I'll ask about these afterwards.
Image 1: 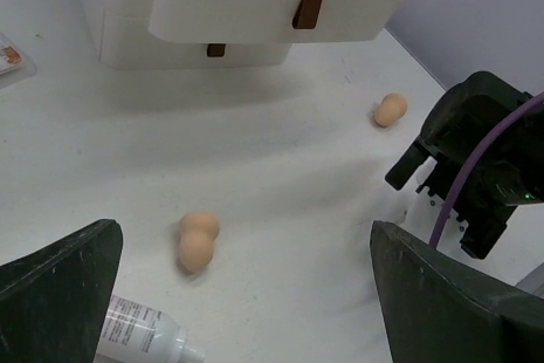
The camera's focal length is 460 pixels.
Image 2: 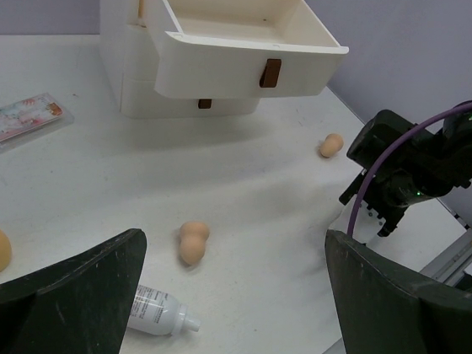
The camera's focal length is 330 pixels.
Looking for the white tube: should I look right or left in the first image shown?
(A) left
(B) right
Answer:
(A)
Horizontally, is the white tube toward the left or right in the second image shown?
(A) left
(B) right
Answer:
(A)
